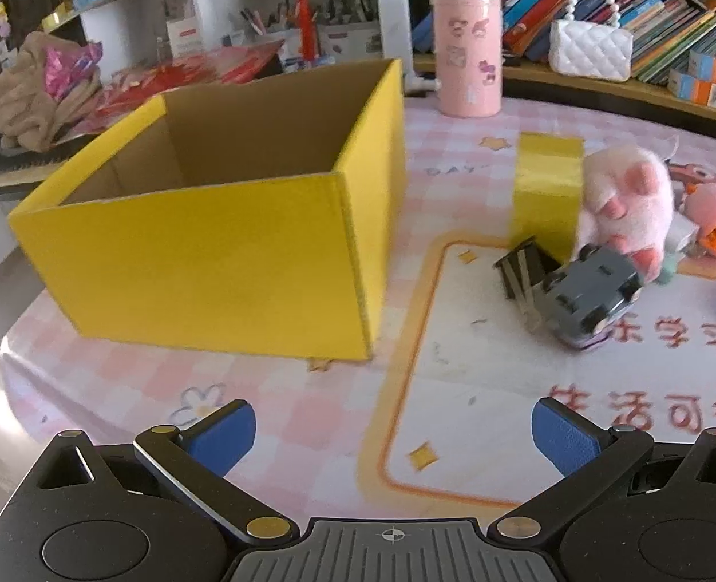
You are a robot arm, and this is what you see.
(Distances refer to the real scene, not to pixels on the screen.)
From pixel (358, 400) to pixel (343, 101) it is 0.273 m.
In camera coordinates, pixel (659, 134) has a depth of 0.454 m.
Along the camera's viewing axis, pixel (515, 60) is 0.567 m out.
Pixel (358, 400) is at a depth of 0.230 m.
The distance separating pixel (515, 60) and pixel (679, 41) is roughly 0.288 m.
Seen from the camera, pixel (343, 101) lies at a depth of 0.368 m.
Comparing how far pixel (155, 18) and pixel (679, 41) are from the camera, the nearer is pixel (679, 41).
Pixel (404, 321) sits 0.269 m from the camera.
